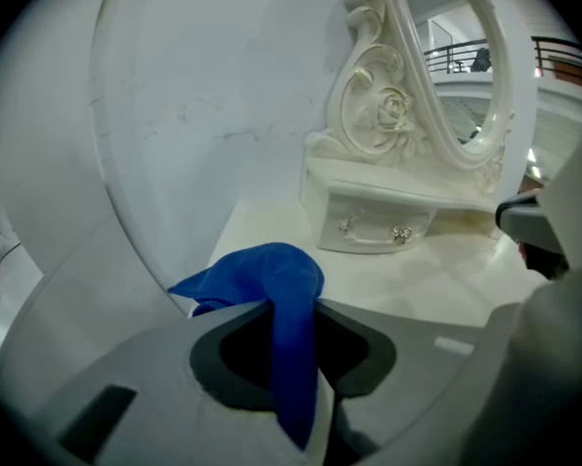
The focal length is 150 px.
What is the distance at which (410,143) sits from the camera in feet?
0.675

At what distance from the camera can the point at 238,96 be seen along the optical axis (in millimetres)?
179

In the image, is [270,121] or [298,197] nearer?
[270,121]

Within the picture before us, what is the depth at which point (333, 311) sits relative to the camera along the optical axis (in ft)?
0.279

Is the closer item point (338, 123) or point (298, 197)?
point (338, 123)

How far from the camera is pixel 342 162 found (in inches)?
8.13

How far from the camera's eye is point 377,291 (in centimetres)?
14.4

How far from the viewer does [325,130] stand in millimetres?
207

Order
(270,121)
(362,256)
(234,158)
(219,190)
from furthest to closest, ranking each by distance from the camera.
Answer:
(219,190) → (234,158) → (270,121) → (362,256)

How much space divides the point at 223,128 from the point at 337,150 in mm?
190

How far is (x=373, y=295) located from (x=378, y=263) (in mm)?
49

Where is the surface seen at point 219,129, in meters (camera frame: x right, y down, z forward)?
(-0.119, -0.173, 0.206)

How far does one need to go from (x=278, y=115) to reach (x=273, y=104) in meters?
0.020

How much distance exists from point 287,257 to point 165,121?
0.313m

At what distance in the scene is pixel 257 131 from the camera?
0.216m

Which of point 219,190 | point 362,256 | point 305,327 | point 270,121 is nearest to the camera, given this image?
point 305,327

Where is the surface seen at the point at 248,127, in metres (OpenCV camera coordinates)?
(-0.070, -0.174, 0.211)

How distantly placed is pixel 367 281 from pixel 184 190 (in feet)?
1.147

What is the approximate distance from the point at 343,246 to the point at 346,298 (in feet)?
0.203

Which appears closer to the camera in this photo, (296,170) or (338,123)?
(338,123)

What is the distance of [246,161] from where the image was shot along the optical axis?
0.244 meters

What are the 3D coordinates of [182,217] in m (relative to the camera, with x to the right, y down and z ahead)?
(-0.246, -0.034, 0.294)

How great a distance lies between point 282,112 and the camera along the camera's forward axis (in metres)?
0.202
